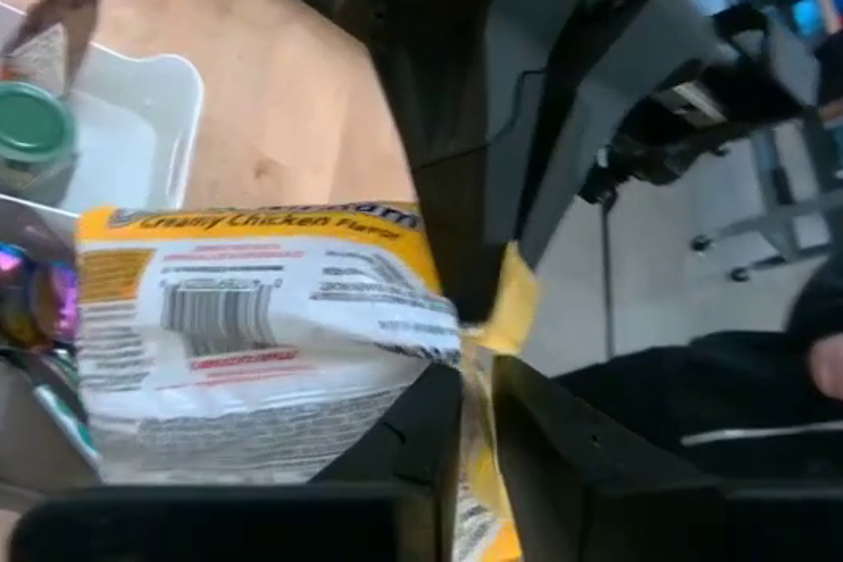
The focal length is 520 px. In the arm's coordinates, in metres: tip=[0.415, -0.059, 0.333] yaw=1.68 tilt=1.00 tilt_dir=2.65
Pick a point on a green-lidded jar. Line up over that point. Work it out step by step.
Green-lidded jar: pixel (18, 134)
Spot straight below the gripper: (111, 464)
Offset right in the picture ~ -0.099 m
Offset up in the picture ~ 0.147 m
Picture right, in the arm's axes = (cos(yaw), sin(yaw)) = (cos(1.68), sin(1.68)) = (-0.109, 0.994)
Picture up, in the arm's axes = (-sin(yaw), cos(yaw)) = (-0.994, -0.109)
Move = offset right * picture right + offset up * picture up = -0.099 * (-0.109, 0.994) + 0.147 * (-0.994, -0.109) = (-0.135, -0.114) m
New position = tip + move = (0.415, -0.059) + (-0.135, -0.114) = (0.280, -0.173) m
Length of the move = sqrt((-0.135)**2 + (-0.114)**2) = 0.177 m
Lined up before the move (within 0.02 m)? 0.177 >= 0.02, so no
